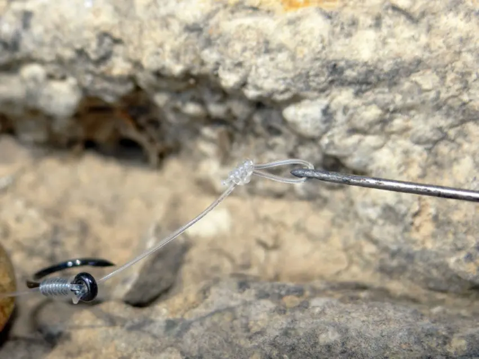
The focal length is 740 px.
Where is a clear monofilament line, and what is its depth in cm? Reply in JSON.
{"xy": [231, 182], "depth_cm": 9.6}
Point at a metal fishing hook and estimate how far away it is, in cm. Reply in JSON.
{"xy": [66, 285], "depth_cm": 9.2}
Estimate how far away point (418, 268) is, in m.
0.096
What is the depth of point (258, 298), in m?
0.094
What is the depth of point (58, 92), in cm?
10.8
